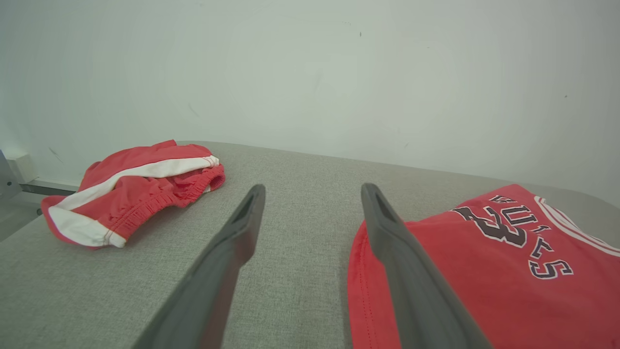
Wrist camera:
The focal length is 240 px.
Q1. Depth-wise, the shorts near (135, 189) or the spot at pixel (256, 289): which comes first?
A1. spot at pixel (256, 289)

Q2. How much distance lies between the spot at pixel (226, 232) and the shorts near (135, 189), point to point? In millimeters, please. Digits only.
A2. 227

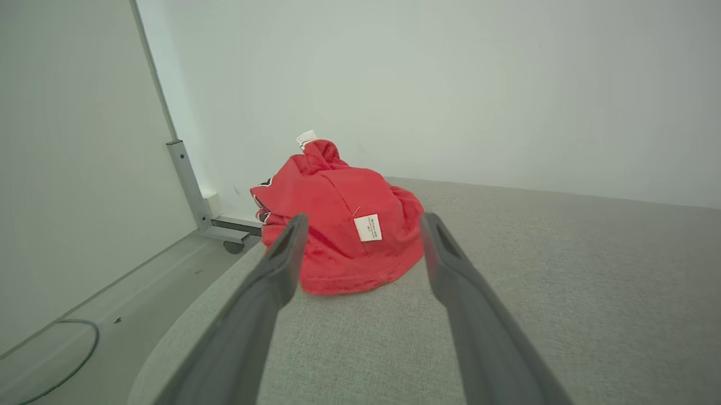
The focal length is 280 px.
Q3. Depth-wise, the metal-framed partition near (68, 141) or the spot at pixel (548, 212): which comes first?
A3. spot at pixel (548, 212)

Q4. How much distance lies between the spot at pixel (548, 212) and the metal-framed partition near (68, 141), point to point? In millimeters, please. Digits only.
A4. 959

